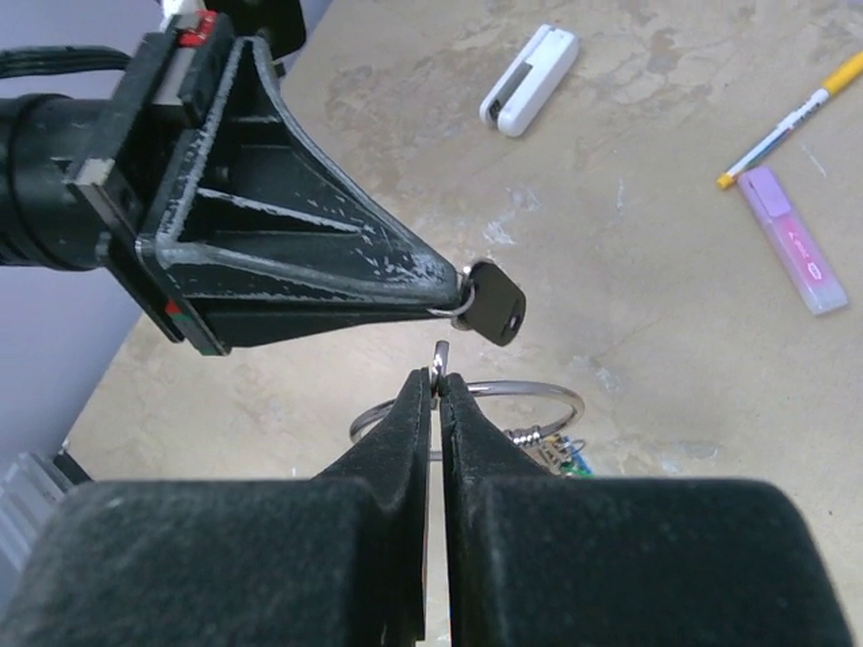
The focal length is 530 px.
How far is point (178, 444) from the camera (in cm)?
53.3
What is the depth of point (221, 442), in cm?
51.4
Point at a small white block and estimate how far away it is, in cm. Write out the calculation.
Pixel: (529, 81)
Endpoints: (495, 127), (565, 31)
Apparent size = sqrt((565 - 495)**2 + (127 - 31)**2) = 119 px
Actual size ~ 10.5 cm
Depth = focal length * actual size / apparent size = 530 * 10.5 / 119 = 46.8 cm
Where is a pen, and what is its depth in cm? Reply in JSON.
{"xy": [788, 121], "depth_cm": 39.6}
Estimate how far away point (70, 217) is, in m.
0.16
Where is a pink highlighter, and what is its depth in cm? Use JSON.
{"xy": [796, 243], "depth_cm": 36.8}
